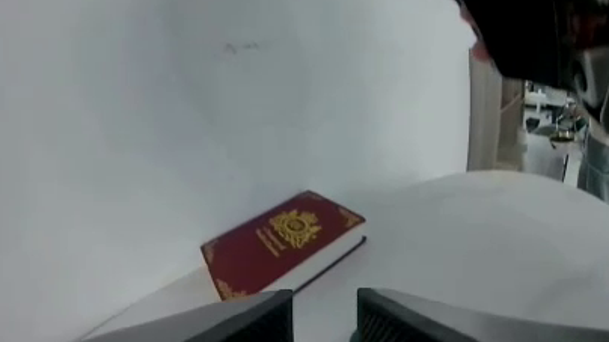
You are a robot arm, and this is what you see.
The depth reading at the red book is 12.1 in.
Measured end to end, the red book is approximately 8.6 in.
